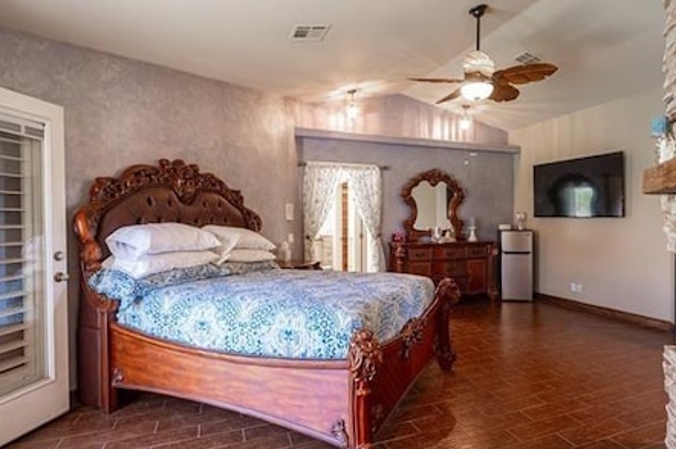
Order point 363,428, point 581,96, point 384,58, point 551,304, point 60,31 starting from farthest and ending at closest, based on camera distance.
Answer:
point 551,304 → point 581,96 → point 384,58 → point 60,31 → point 363,428

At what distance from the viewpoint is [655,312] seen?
464 centimetres

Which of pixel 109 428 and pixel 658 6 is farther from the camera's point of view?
pixel 658 6

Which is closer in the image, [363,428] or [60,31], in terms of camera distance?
[363,428]

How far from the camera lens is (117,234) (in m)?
3.21

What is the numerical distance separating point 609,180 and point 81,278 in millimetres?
5510

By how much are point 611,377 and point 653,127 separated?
210 centimetres

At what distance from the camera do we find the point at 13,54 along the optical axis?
3.15 metres

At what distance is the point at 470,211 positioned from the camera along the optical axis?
6706 mm

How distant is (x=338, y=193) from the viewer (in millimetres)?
6154

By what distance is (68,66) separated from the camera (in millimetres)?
3381

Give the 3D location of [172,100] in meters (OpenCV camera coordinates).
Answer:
(-1.46, -1.11, 4.01)

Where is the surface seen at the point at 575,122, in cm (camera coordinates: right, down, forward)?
(321, -137, 566)

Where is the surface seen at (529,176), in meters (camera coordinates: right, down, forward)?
(2.97, -0.74, 6.52)

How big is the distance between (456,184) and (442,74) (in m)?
1.96

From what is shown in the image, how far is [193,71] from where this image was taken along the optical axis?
4.11 metres

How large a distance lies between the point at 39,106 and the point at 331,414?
2555 mm

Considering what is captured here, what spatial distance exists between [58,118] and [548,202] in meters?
5.74

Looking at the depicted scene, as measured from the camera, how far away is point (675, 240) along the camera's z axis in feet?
7.01

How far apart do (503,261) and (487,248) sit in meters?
0.32

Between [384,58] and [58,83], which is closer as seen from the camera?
[58,83]

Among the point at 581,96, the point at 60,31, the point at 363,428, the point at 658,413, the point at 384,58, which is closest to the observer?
the point at 363,428

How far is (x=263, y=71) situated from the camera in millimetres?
4209
